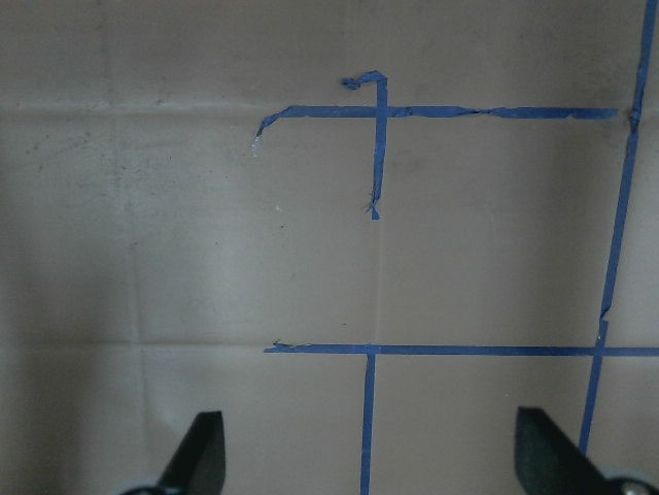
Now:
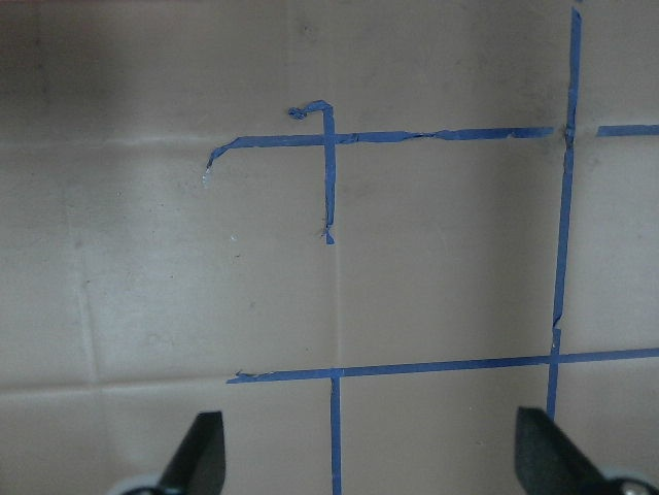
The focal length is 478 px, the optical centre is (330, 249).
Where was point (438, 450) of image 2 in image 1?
[470, 434]
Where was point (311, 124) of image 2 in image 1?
[364, 95]
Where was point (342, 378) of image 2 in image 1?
[378, 355]
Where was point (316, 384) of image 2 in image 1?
[352, 359]
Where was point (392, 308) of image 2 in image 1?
[434, 289]
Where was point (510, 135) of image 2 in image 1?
[570, 115]
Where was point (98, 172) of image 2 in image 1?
[150, 135]
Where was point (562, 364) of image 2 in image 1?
[607, 357]
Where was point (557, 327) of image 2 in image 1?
[604, 319]
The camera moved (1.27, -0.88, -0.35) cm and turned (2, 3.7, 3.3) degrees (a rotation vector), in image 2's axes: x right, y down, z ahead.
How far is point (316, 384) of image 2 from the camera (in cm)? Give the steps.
Same point in image 1: (352, 359)
Lens distortion: small
Without the rotation = (352, 359) rotated by (-2, -3.7, -3.3) degrees = (328, 376)
Parallax in x = 328 − 316 = 12 px
Pixels from centre = 328 − 330 = -2 px
Depth = (focal length × move right − pixels from centre × move ahead) ÷ parallax = (478 × 1.27 − (-2) × (-0.35)) ÷ 12 = (607.06 − 0.7) ÷ 12 = 606.36 ÷ 12 = 50.5 cm
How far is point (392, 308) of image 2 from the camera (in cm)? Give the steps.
Same point in image 1: (434, 289)
Lens distortion: small
Without the rotation = (434, 289) rotated by (-2, -3.7, -3.3) degrees = (405, 300)
Parallax in x = 405 − 392 = 13 px
Pixels from centre = 405 − 330 = 75 px
Depth = (focal length × move right − pixels from centre × move ahead) ÷ parallax = (478 × 1.27 − 75 × (-0.35)) ÷ 13 = (607.06 − (-26.25)) ÷ 13 = 633.31 ÷ 13 = 48.7 cm
